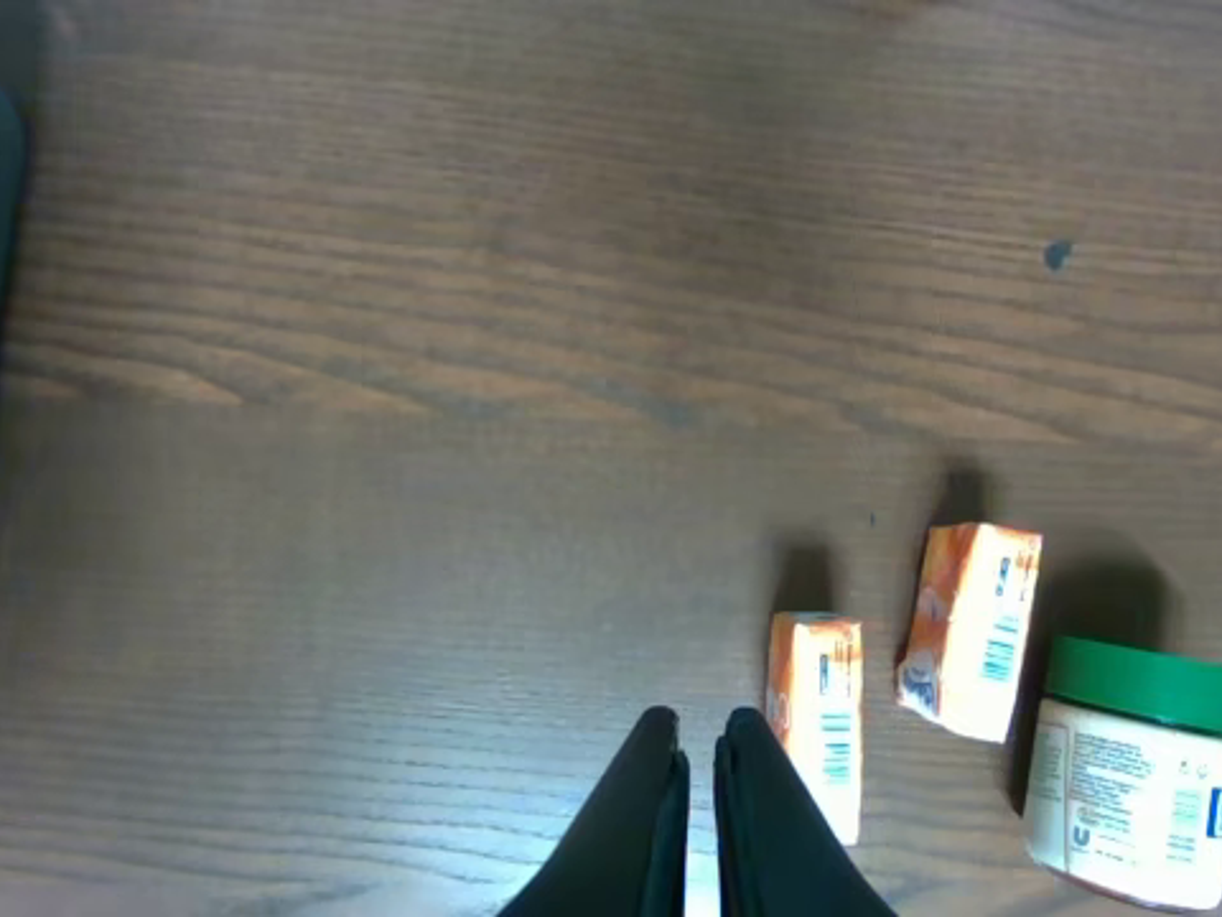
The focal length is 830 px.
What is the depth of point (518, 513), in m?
0.331
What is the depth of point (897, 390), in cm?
35.1
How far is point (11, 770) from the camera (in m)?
0.304
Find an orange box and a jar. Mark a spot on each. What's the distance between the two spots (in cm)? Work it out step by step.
Orange box: pixel (978, 576), depth ≈ 29.3 cm
Jar: pixel (1131, 778), depth ≈ 28.0 cm
Offset in the image plane ≈ 8.2 cm
Depth offset = 29.3 − 28.0 = 1.3 cm
Total distance = √(offset in the image plane² + depth offset²) = √(8.2² + 1.3²) = 8.3 cm
